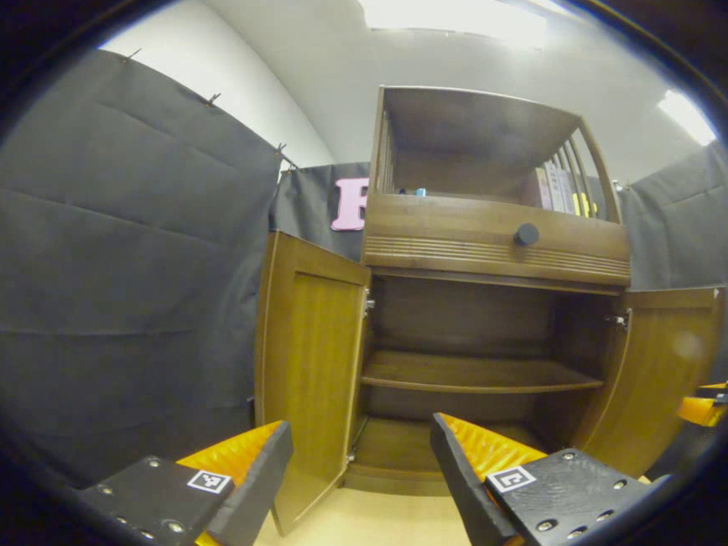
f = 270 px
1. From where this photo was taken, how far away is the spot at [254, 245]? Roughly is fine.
153 centimeters.
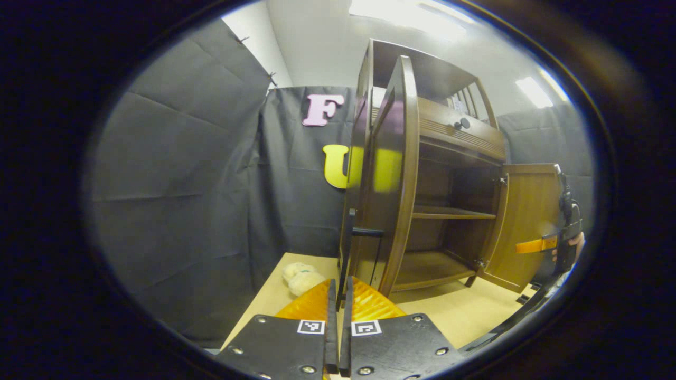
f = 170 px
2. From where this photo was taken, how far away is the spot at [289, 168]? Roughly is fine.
134 centimeters.
